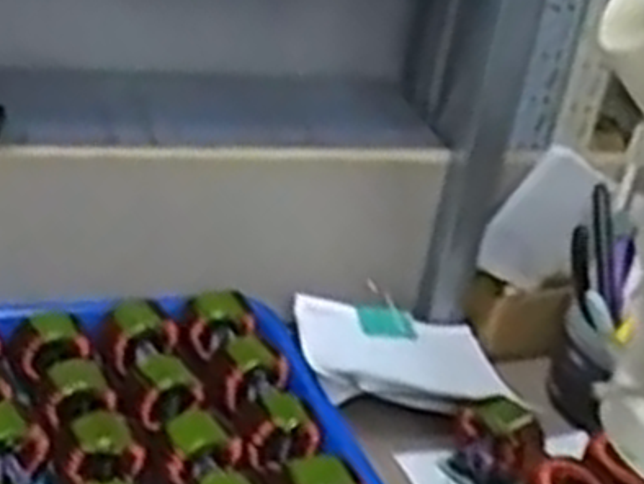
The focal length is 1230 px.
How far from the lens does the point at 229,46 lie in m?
1.913

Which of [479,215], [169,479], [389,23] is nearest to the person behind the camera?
[169,479]

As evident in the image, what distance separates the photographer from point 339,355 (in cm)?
80.7

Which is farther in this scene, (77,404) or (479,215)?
(479,215)

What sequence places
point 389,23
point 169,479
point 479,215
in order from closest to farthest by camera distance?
point 169,479 → point 479,215 → point 389,23

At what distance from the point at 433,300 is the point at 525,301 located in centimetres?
6.1

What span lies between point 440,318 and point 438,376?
57mm

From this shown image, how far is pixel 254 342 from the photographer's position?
75.0cm

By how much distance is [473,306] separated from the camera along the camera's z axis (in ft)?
2.855

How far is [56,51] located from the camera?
1.806m

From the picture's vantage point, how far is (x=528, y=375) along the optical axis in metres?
0.871

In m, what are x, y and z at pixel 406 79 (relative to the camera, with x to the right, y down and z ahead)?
(0.134, -0.263, 2.007)

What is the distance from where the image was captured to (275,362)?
0.744 m

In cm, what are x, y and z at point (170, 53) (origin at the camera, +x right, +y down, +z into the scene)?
(-23.3, -29.2, 188.3)

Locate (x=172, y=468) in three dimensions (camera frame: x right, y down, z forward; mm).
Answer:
(-80, 120, 651)

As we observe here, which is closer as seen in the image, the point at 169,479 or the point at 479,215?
the point at 169,479

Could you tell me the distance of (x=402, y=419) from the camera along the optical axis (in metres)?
0.780

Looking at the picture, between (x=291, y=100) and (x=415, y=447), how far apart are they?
133.5 centimetres

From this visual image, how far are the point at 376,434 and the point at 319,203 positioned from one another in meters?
0.155

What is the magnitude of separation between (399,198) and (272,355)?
151 mm

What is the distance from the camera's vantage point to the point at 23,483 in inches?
25.26

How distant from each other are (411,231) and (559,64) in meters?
0.827
